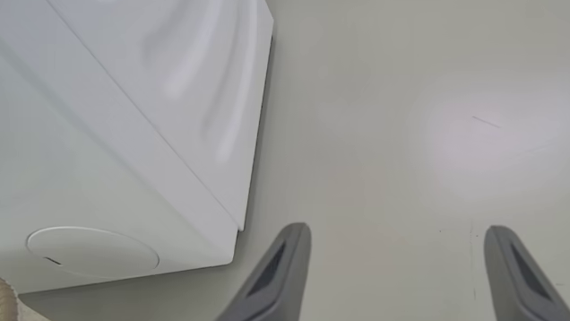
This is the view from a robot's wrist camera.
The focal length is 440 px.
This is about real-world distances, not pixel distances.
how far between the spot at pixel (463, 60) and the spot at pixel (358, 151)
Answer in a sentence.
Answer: The vector from the spot at pixel (463, 60) to the spot at pixel (358, 151) has a length of 17.4 cm.
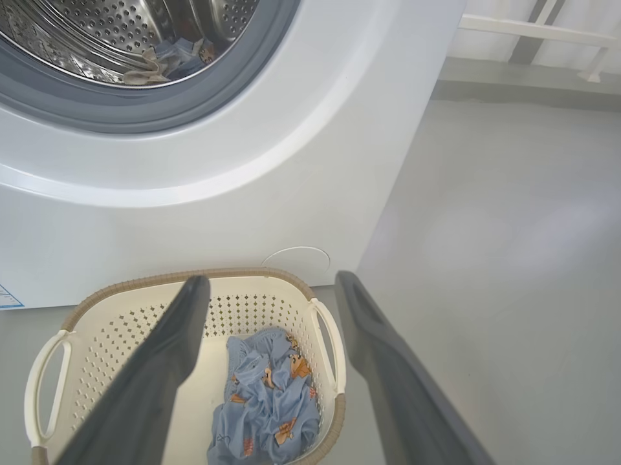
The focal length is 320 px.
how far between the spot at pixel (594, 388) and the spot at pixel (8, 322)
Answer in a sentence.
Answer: The vector from the spot at pixel (594, 388) to the spot at pixel (8, 322) has a length of 86.9 cm.
